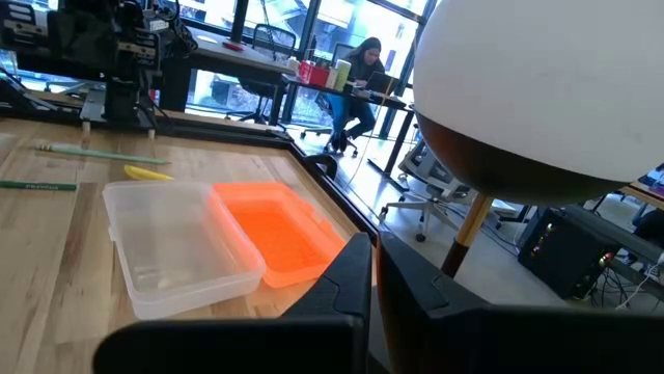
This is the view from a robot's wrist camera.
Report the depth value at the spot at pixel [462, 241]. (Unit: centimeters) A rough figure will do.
32 centimeters

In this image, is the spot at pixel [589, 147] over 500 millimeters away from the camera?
No

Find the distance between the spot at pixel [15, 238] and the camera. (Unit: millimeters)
347 millimeters

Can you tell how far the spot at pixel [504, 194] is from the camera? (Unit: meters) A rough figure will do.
0.27 meters

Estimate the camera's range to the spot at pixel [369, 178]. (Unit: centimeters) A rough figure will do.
342 centimeters

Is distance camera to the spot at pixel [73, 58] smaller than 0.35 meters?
No

